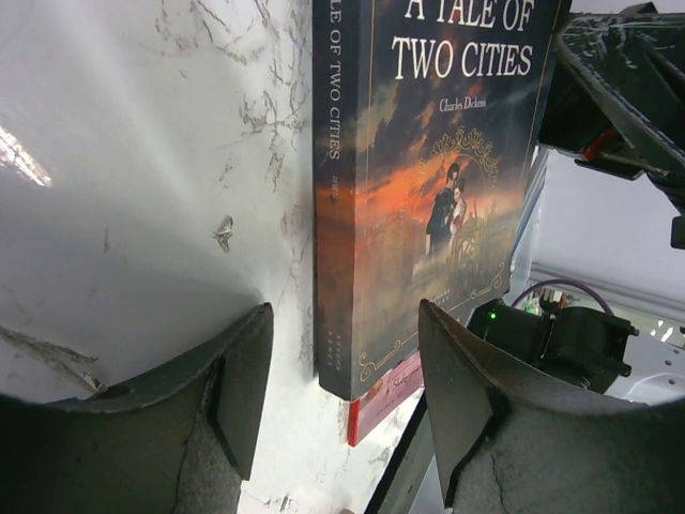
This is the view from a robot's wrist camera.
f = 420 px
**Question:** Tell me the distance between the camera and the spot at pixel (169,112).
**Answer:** Approximately 0.099 m

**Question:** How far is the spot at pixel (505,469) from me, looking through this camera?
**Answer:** Approximately 0.067 m

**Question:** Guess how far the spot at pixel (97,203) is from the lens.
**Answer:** Approximately 0.091 m

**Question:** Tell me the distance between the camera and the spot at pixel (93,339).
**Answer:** Approximately 0.099 m

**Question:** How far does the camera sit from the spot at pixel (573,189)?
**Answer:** Approximately 0.669 m

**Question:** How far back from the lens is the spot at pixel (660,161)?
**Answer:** Approximately 0.175 m

